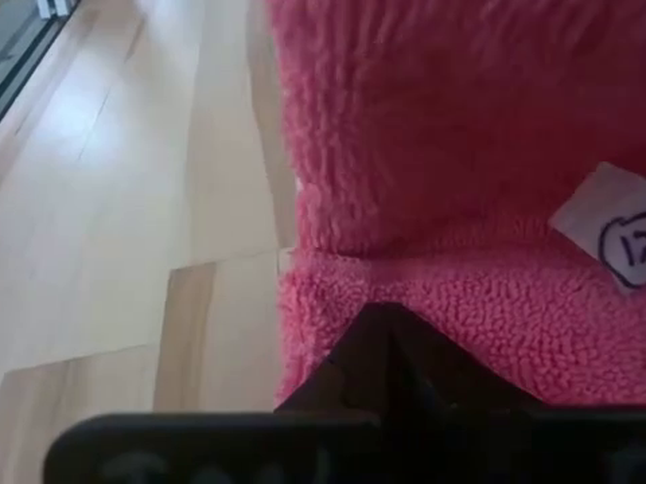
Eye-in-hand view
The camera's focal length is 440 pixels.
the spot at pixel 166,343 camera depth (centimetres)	11.4
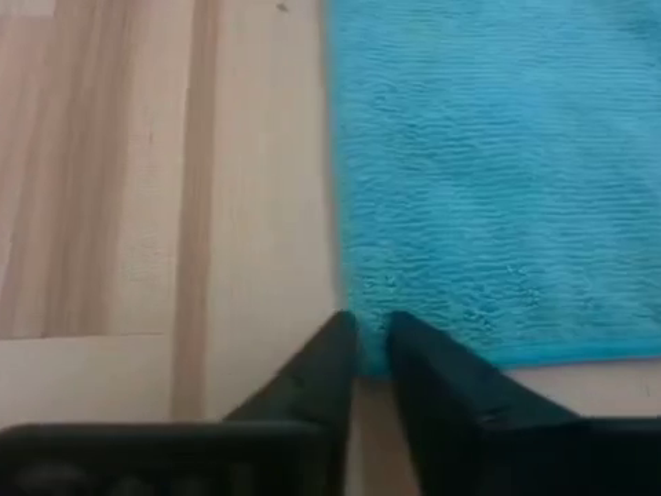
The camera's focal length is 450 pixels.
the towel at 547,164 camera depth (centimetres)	12.7
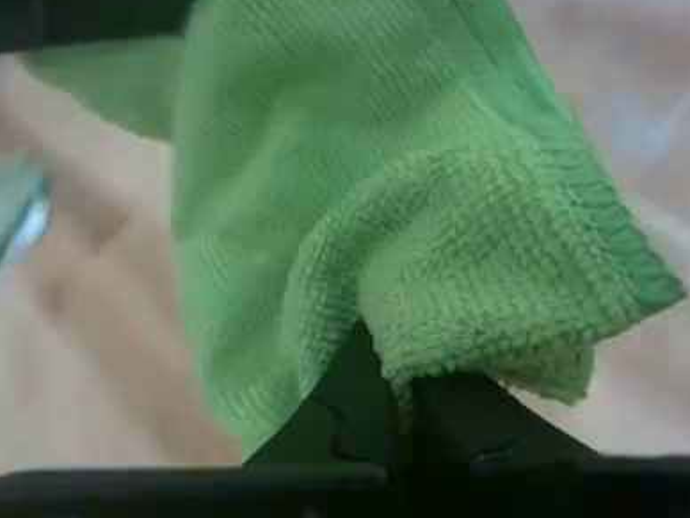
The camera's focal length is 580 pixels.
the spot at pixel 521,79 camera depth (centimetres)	11.7
